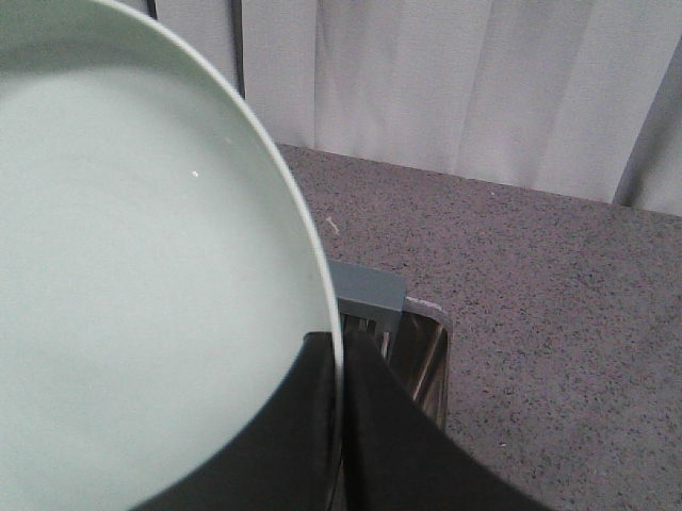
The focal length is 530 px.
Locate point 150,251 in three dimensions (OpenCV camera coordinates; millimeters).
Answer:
(-53, 3, 148)

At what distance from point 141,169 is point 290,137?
398mm

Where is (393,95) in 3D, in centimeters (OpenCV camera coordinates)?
(4.6, -13.3, 48.4)

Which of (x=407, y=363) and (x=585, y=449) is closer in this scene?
(x=585, y=449)

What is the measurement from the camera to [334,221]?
17.84 inches

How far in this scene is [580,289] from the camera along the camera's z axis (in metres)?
0.415

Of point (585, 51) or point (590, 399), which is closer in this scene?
point (590, 399)

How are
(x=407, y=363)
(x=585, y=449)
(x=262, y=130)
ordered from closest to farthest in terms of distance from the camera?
(x=262, y=130), (x=585, y=449), (x=407, y=363)

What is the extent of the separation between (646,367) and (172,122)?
354 millimetres

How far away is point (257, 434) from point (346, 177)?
43.8 cm

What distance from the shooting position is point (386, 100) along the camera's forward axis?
1.605 ft

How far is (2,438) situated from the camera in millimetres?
161

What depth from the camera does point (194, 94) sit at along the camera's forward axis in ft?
0.443

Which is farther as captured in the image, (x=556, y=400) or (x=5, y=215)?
(x=556, y=400)

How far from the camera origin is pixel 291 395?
88 millimetres

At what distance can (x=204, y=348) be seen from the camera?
0.474 feet

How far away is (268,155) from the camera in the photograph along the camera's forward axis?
122 millimetres

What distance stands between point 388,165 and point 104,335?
0.402 m

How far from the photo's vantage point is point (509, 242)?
0.450m

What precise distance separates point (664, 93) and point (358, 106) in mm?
258

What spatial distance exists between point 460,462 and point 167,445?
10.4 cm

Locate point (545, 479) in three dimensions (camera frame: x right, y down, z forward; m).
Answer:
(0.112, 0.133, 0.298)

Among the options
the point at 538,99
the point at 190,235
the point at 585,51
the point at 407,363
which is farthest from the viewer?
the point at 538,99
